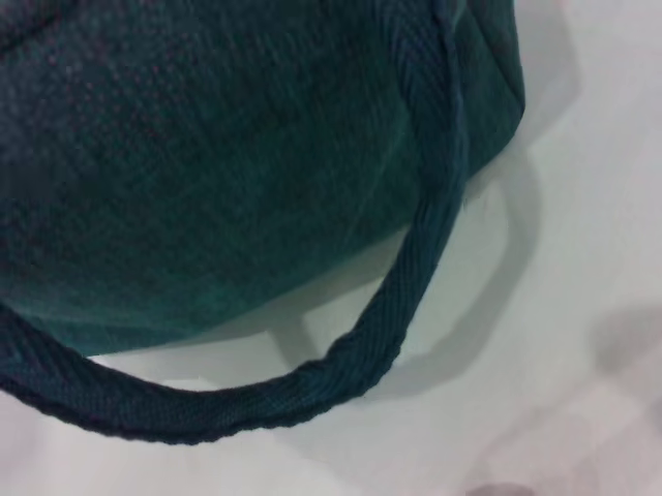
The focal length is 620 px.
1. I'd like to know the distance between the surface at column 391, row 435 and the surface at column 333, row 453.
The actual distance between the surface at column 391, row 435 and the surface at column 333, row 453 is close to 23 millimetres.
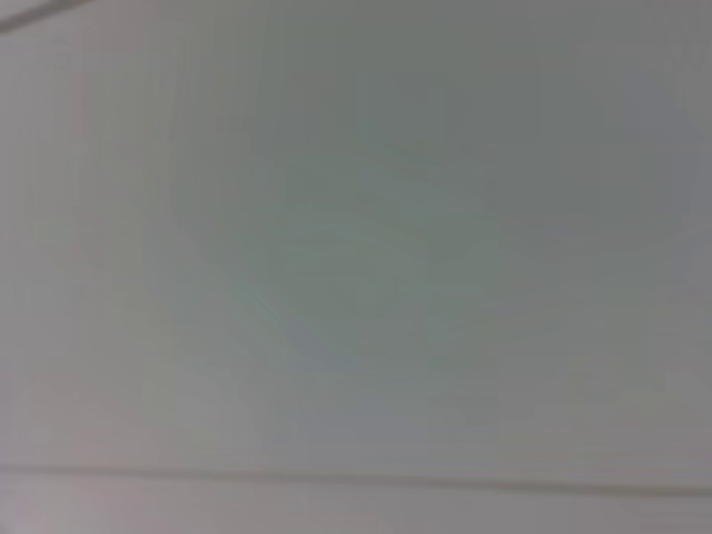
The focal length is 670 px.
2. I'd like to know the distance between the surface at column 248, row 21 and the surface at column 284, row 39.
The actual distance between the surface at column 248, row 21 and the surface at column 284, row 39 is close to 24 millimetres.
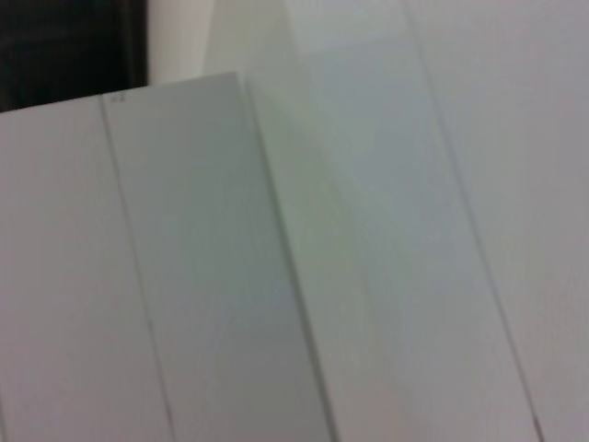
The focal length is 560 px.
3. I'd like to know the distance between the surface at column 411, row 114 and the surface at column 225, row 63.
The actual distance between the surface at column 411, row 114 and the surface at column 225, row 63 is close to 975 millimetres.
